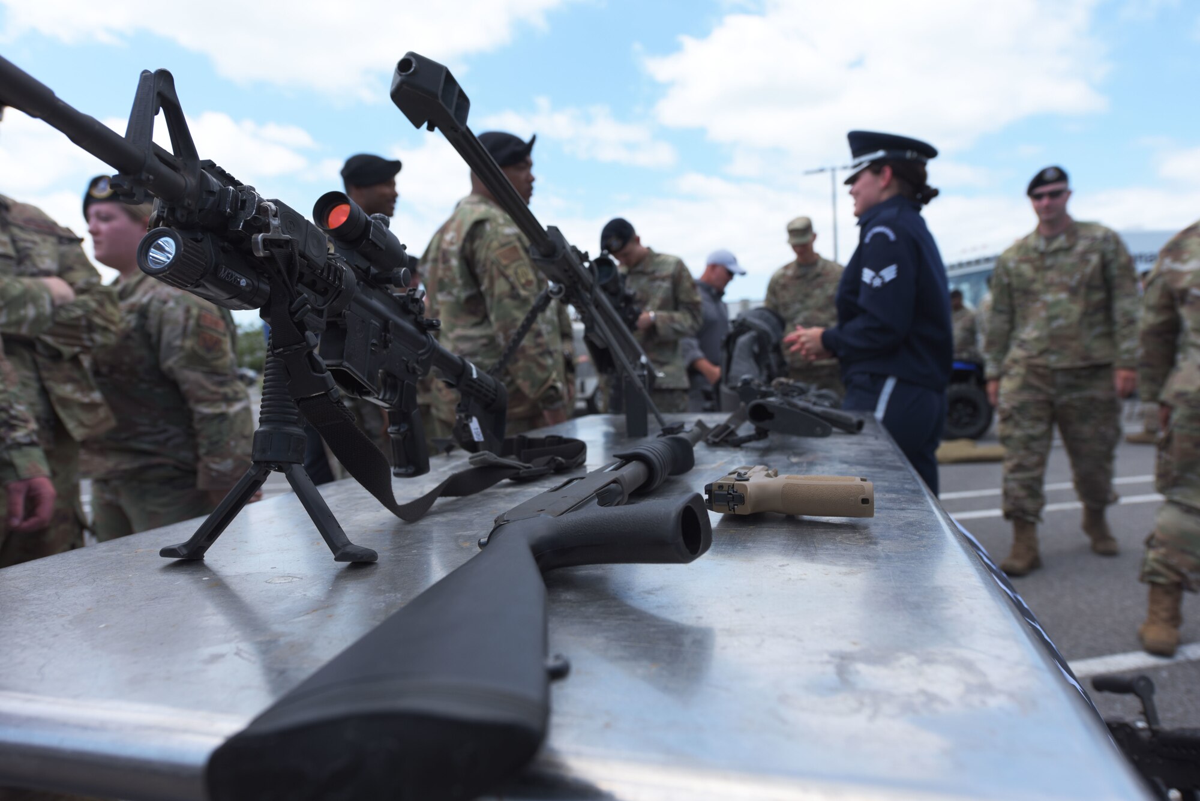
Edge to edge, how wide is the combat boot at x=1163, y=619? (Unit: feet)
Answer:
roughly 0.3 feet
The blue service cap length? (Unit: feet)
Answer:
I'd put the blue service cap at 0.8 feet.
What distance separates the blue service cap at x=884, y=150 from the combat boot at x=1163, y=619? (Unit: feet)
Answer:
About 4.8 feet apart.
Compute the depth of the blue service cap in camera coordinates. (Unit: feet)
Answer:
Estimated at 7.8 feet.
